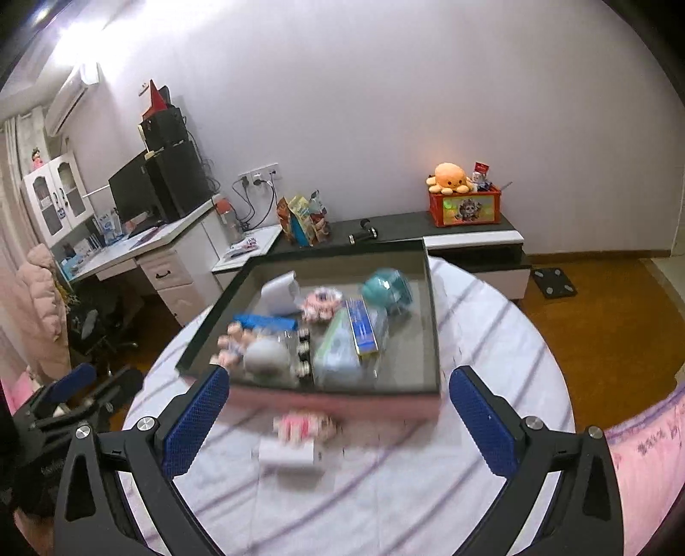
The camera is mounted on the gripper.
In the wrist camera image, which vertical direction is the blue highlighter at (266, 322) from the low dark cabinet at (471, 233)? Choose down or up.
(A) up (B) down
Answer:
B
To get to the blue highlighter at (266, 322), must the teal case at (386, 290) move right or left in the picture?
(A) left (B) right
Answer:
A
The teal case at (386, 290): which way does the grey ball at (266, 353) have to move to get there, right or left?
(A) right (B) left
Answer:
A
